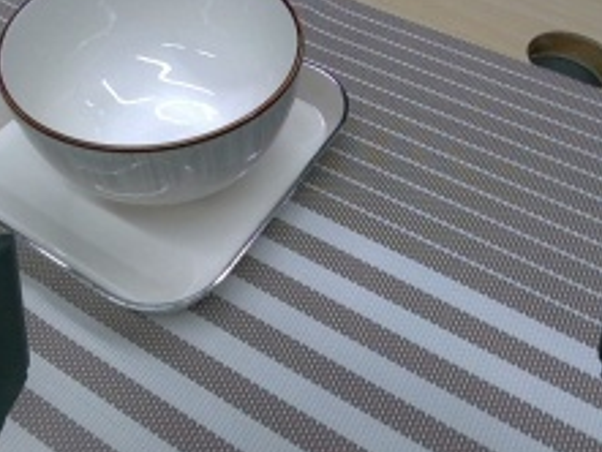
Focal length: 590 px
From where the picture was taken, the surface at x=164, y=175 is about 0.202 metres away.
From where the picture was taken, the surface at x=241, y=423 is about 0.208 metres away.
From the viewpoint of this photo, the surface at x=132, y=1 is 0.258 metres away.
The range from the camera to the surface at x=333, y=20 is 0.344 metres.
